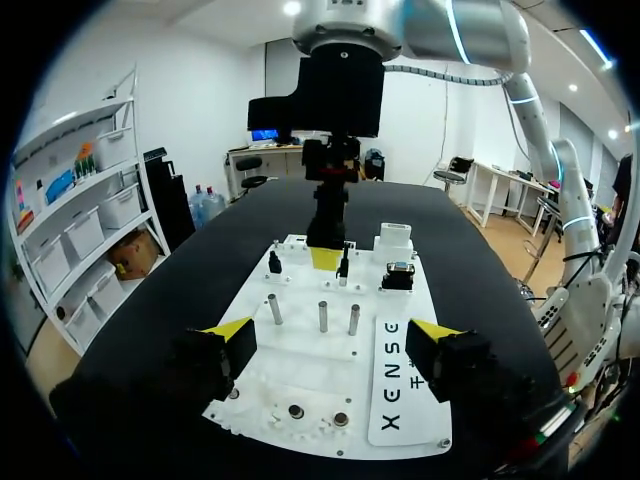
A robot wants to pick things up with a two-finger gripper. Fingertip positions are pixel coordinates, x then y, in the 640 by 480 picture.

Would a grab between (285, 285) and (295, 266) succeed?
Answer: No

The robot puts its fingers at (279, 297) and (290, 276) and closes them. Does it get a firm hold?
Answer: No

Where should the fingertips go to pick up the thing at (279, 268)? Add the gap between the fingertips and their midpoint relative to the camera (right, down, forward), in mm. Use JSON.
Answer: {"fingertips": [[258, 272], [297, 272]], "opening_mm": 56, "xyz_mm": [-72, 38, 281]}

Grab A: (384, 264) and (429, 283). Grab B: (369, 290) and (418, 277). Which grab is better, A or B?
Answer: B

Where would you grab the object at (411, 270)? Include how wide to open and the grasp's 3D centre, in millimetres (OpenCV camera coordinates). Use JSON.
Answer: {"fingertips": [[368, 281], [423, 285]], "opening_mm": 73, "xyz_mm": [85, 50, 256]}

